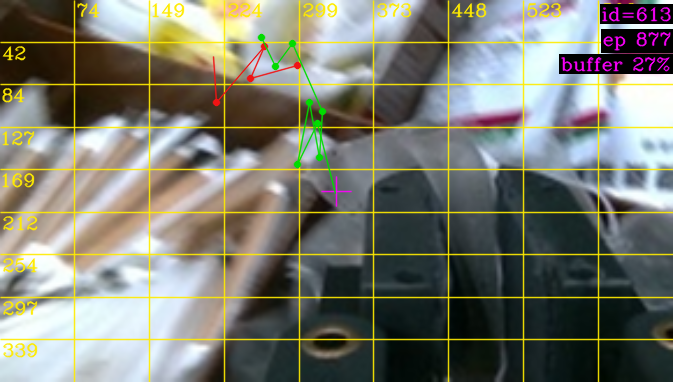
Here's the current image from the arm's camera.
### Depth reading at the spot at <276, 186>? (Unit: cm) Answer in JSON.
{"value_cm": 18.8}

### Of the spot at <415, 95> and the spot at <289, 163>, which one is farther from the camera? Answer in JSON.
{"value": "spot at <415, 95>"}

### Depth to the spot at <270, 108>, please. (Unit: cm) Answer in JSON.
{"value_cm": 21.0}

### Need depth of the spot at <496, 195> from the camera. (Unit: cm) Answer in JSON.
{"value_cm": 10.4}

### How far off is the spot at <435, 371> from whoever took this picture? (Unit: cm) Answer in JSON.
{"value_cm": 7.6}

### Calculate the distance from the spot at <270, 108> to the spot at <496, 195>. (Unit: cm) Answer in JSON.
{"value_cm": 11.7}

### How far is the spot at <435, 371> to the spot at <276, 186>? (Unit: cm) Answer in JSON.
{"value_cm": 11.7}

